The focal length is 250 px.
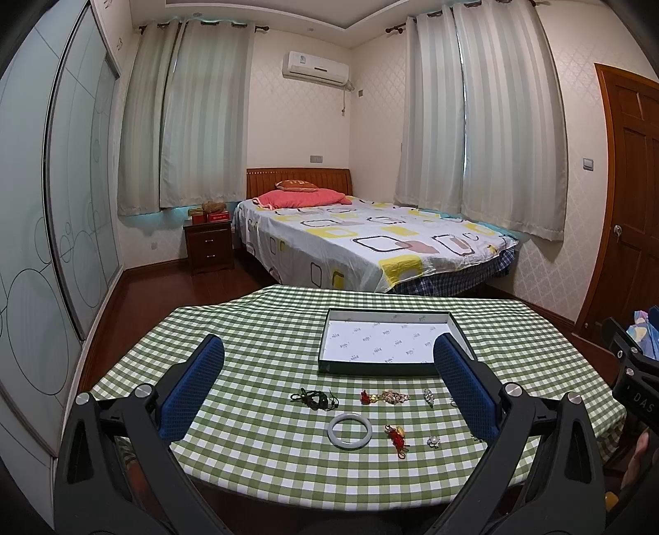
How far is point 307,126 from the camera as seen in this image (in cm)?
270.0

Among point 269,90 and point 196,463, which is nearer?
point 196,463

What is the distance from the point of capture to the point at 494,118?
4.612 feet

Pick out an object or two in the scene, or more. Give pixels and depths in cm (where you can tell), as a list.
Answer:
- checked table (255,329): 60.1 cm
- tray (325,353)
- pale bangle (350,430)

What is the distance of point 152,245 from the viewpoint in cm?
213.1

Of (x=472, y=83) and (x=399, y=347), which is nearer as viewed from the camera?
(x=399, y=347)

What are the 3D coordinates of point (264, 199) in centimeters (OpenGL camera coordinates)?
(-62.6, 64.5, -235.6)

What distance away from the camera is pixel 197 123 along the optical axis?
1950 mm

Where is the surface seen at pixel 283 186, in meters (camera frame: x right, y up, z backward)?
(-0.463, 0.802, -2.448)

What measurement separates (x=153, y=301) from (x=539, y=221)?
2.945 m

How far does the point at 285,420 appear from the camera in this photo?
1.152ft

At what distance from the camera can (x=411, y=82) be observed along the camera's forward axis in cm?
191.2

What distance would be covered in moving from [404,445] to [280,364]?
291mm

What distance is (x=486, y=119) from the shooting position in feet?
4.823

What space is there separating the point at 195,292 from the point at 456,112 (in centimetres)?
262.4

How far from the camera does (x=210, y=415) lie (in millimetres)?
339

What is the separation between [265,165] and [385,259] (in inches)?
85.57

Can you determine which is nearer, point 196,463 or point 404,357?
point 196,463
